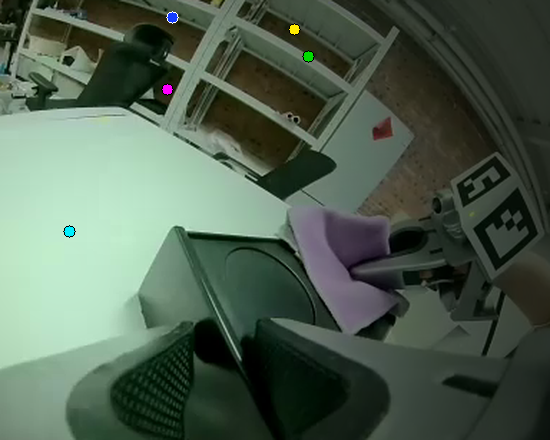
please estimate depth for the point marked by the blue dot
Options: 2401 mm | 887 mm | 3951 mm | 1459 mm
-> 1459 mm
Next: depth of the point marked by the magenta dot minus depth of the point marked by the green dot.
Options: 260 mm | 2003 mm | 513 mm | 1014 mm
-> 513 mm
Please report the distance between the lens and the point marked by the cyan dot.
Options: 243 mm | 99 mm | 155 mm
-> 155 mm
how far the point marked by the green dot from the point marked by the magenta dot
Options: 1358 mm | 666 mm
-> 1358 mm
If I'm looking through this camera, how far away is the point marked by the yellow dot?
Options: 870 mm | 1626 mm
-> 1626 mm
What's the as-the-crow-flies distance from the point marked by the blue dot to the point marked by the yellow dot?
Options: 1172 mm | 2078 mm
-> 1172 mm
